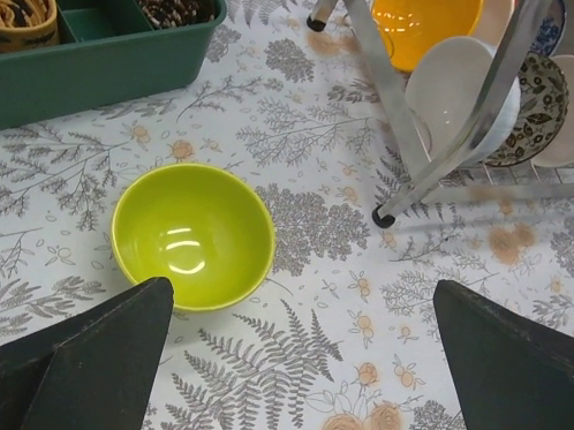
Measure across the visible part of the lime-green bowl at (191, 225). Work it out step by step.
True span: about 11.1 cm
Edge pixels: (122, 195), (265, 276)
Apparent span = sqrt((265 - 122)^2 + (276 - 195)^2) = 164 px
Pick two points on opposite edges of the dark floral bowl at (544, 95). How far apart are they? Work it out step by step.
True span: about 10.0 cm
Edge pixels: (514, 165), (554, 64)
Apparent span = sqrt((554 - 514)^2 + (165 - 64)^2) = 109 px
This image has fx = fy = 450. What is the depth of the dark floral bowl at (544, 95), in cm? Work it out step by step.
Distance = focal length * true span / apparent span = 450 * 10.0 / 109 = 41.3 cm
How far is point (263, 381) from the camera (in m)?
0.343
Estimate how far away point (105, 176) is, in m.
0.362
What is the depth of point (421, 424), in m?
0.377
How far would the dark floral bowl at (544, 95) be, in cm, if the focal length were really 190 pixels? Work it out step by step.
Distance = focal length * true span / apparent span = 190 * 10.0 / 109 = 17.4 cm
